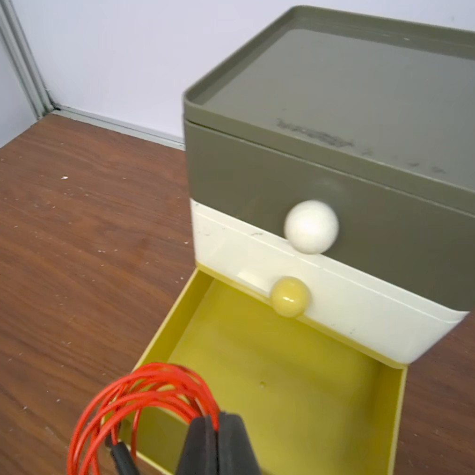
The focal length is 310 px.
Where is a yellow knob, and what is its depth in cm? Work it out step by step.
Location: (289, 296)
Opposite edges: (271, 291), (309, 303)
Size in the image = sqrt((309 - 271)**2 + (303 - 291)**2) = 40 px
Actual size ~ 2.8 cm
Distance = focal length * actual size / size in the image = 310 * 2.8 / 40 = 21.7 cm
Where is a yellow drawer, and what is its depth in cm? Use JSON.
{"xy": [314, 396], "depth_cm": 29.7}
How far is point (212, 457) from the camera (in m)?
0.08
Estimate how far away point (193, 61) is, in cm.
45.2
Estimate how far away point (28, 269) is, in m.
0.41
